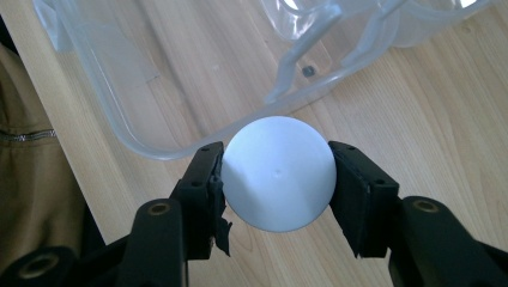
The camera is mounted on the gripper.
Operator: Guess how far the white ball at x=279, y=173 is from the lens. Measure in centimeters. A rough figure will do. Say it as you would aloud.
Robot: eight centimetres
Operator: Planning a pinch grasp on the white ball at x=279, y=173: how wide is it, in centimeters? A rough figure will do. Say it as you would aloud.
Robot: four centimetres
